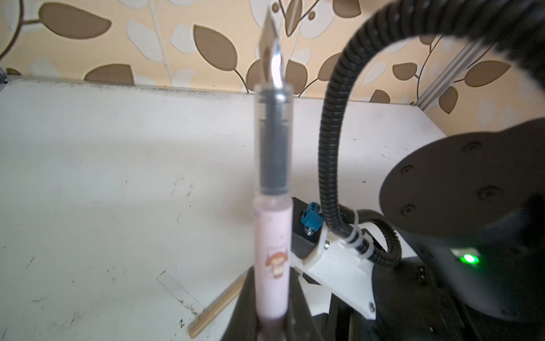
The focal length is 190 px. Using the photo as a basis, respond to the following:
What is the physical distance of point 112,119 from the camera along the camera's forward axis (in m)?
0.36

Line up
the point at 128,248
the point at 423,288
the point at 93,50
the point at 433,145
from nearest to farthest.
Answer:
the point at 433,145 < the point at 423,288 < the point at 128,248 < the point at 93,50

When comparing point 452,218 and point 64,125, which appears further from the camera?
point 64,125

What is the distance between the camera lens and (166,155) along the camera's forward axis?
345 millimetres

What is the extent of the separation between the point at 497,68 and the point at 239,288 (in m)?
0.88

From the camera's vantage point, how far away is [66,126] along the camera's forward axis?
333 millimetres

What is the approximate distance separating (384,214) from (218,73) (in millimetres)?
502

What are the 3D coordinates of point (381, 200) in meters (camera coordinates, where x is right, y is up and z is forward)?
(0.059, -0.015, 0.102)

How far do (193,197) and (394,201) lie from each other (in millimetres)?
289

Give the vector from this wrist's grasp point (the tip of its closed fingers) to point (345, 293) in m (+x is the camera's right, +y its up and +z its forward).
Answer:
(0.054, -0.033, 0.044)

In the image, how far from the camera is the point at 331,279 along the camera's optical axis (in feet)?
0.46

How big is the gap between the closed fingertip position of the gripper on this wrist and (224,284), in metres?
0.19

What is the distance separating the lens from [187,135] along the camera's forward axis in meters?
0.38

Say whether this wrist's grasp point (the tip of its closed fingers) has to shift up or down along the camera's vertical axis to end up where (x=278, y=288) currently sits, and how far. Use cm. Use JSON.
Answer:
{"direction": "up", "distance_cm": 1.7}

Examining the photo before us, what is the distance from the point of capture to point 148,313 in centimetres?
21.9

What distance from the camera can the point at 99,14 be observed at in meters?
0.35

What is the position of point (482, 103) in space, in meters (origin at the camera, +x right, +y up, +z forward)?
(0.659, 0.196, 0.595)

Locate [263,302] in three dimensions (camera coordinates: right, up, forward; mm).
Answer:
(-3, -39, 60)

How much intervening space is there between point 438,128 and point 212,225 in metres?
0.77

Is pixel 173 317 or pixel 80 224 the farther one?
pixel 80 224

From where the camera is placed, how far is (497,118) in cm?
56.5

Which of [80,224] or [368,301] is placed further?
[80,224]

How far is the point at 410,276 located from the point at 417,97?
811mm

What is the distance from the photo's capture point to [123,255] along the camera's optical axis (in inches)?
9.65

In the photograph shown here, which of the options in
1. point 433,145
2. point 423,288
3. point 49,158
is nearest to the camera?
point 433,145

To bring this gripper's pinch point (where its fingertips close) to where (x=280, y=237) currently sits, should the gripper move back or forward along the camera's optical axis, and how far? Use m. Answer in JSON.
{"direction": "back", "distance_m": 0.041}

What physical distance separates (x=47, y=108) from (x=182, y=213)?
325 millimetres
